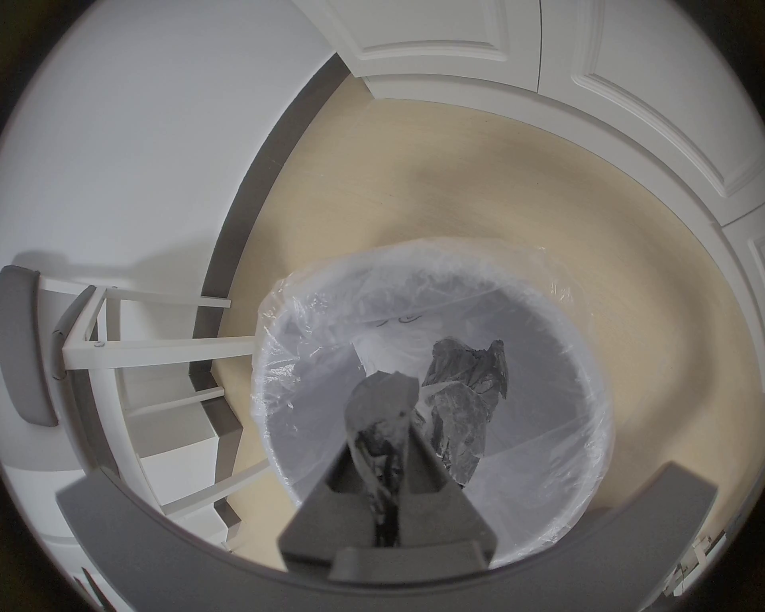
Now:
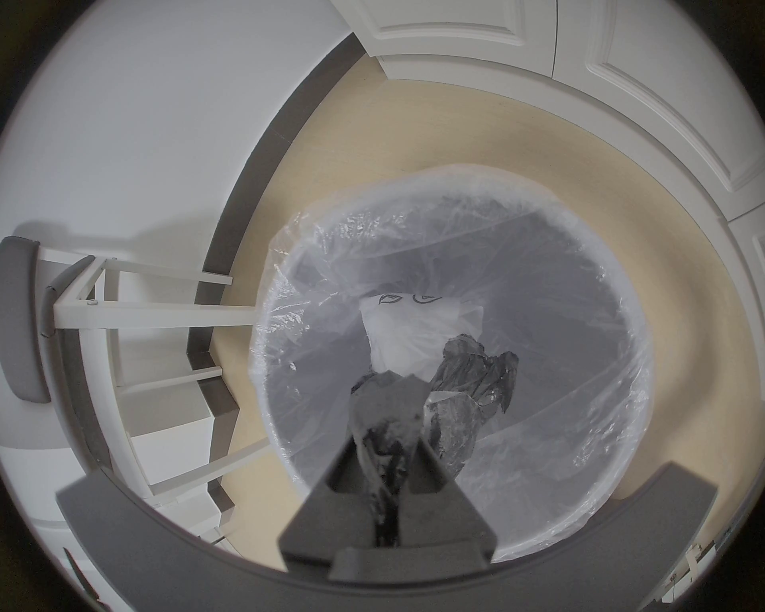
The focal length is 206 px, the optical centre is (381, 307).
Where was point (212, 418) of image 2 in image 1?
[216, 438]
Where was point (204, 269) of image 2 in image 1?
[203, 293]
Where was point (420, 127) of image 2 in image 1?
[406, 149]
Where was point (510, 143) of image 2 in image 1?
[496, 163]
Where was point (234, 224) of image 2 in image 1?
[230, 249]
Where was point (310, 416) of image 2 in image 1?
[308, 449]
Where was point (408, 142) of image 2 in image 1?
[395, 165]
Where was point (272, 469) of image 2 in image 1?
[277, 486]
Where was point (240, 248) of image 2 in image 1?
[237, 271]
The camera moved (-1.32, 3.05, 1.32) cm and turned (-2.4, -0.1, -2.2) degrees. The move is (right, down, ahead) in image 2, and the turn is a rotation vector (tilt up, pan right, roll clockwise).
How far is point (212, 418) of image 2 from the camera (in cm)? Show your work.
Same point in image 1: (216, 438)
Lens distortion: too large to triangulate
Estimated depth: about 47.6 cm
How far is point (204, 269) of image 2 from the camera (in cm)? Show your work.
Same point in image 1: (203, 293)
Lens distortion: too large to triangulate
Estimated depth: about 50.9 cm
